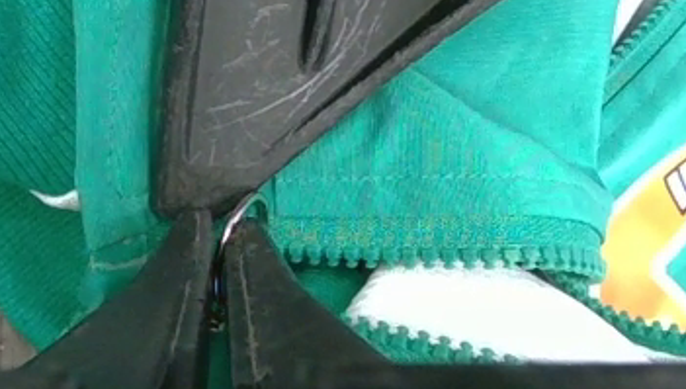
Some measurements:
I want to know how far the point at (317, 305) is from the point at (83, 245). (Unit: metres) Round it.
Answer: Roughly 0.09 m.
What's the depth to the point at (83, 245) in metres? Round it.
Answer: Roughly 0.17 m from the viewpoint.
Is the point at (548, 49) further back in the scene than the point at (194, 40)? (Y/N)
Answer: Y
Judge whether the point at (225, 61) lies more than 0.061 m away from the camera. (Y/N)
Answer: Y
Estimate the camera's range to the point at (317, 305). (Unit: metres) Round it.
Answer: Approximately 0.10 m.
